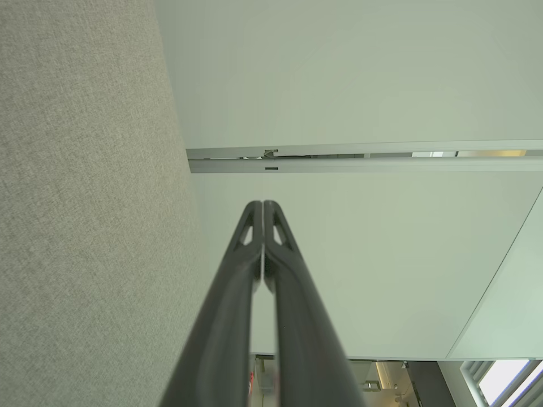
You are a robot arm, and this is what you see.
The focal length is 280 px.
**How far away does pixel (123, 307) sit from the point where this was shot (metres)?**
about 0.243 metres

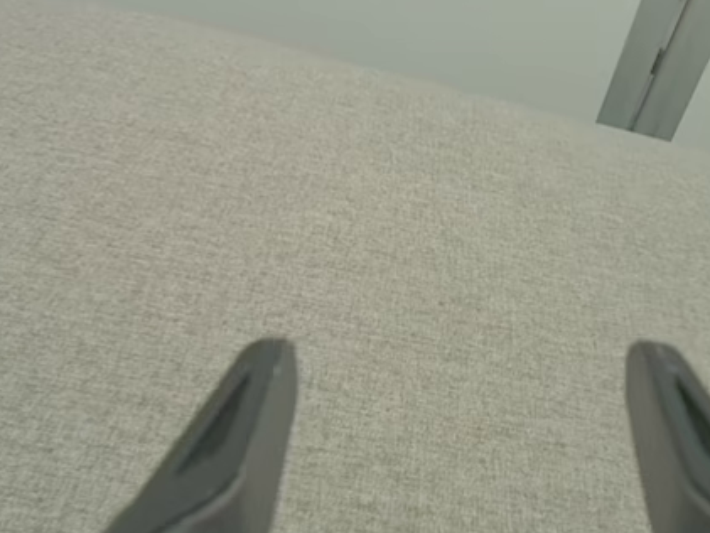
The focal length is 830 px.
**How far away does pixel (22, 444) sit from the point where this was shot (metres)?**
about 0.204 metres

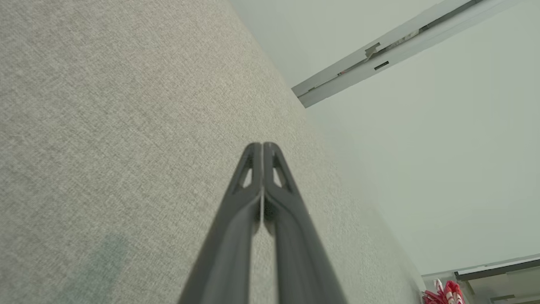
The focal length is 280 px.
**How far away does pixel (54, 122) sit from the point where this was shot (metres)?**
about 0.138 metres

